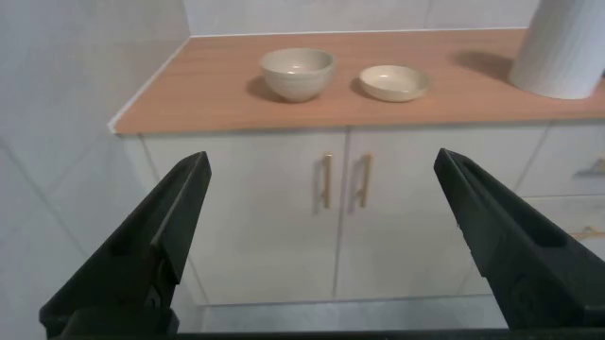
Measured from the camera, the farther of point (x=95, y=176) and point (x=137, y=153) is point (x=137, y=153).
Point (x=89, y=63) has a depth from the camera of 43.5 centimetres.
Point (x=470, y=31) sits 95.8 centimetres from the camera.
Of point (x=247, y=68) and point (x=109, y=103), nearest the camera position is point (x=109, y=103).
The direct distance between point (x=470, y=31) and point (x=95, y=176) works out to 107.6 centimetres.
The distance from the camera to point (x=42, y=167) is 35.9 centimetres.
